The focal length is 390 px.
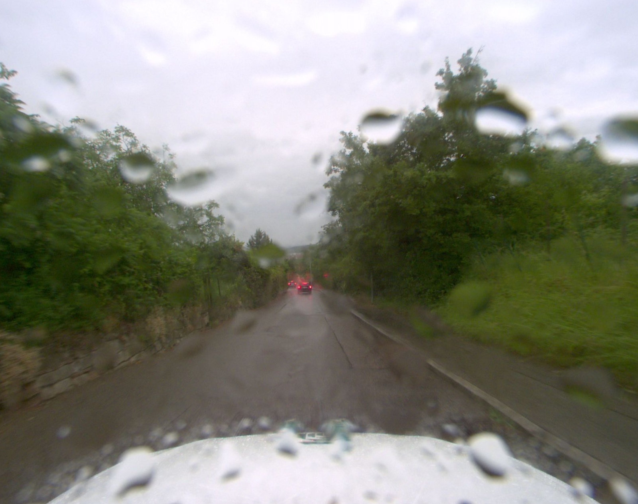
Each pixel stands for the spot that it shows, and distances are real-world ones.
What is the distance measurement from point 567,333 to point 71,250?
7398mm

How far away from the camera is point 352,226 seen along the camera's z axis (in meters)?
20.1

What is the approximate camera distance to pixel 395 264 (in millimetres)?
16238

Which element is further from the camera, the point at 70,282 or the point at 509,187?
the point at 509,187

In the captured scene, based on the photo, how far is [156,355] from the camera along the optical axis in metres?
7.50

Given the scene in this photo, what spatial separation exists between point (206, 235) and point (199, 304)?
33.2 ft

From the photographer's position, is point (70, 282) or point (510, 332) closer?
point (70, 282)

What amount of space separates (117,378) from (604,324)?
23.0 feet

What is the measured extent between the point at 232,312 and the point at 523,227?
11.7m

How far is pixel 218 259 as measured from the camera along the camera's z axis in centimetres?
2369

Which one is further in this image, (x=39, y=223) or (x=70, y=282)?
(x=70, y=282)

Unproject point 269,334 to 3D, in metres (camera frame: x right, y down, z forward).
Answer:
(-1.40, 2.31, 10.75)

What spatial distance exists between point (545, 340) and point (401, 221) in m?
7.01

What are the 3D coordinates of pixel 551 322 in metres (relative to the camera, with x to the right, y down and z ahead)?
(3.61, 1.10, 6.01)

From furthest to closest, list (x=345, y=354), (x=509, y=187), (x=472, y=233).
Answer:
(x=509, y=187)
(x=472, y=233)
(x=345, y=354)

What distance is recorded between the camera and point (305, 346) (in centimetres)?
895

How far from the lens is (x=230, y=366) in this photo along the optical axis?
663 centimetres

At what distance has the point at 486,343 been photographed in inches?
300

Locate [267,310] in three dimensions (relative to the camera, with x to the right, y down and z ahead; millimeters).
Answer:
(-2729, 3035, 20076)

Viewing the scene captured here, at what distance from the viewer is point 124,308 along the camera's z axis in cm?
711

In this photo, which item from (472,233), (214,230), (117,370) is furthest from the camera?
(214,230)

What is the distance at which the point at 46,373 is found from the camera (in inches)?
187

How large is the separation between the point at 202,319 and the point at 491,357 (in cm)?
864
